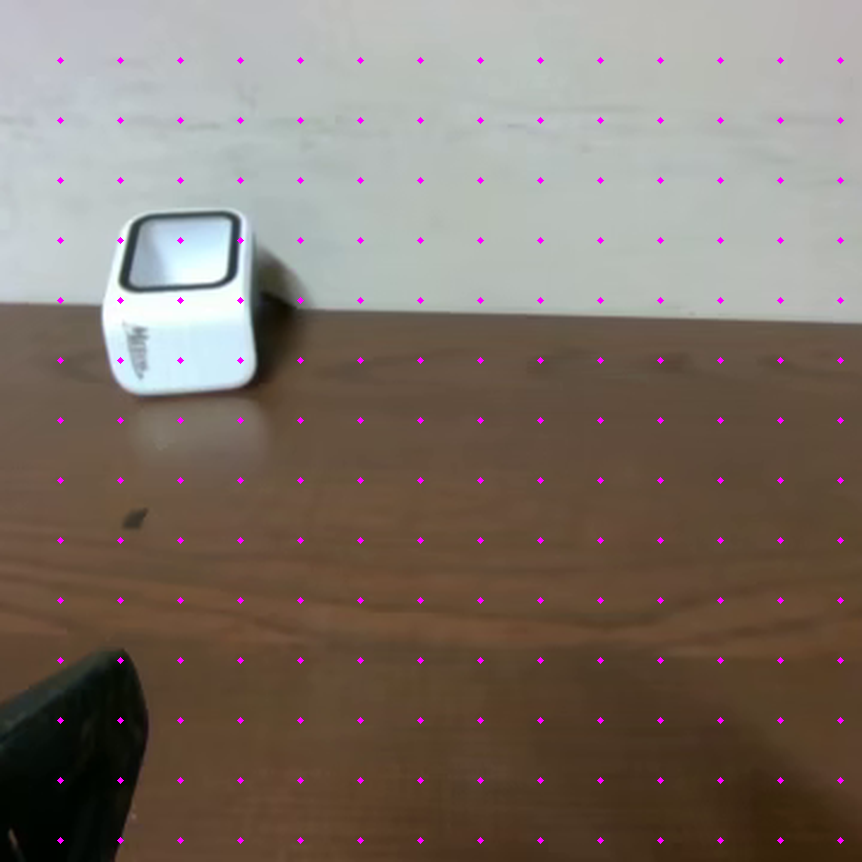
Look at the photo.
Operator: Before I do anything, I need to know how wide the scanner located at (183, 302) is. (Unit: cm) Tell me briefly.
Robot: 8.6 centimeters
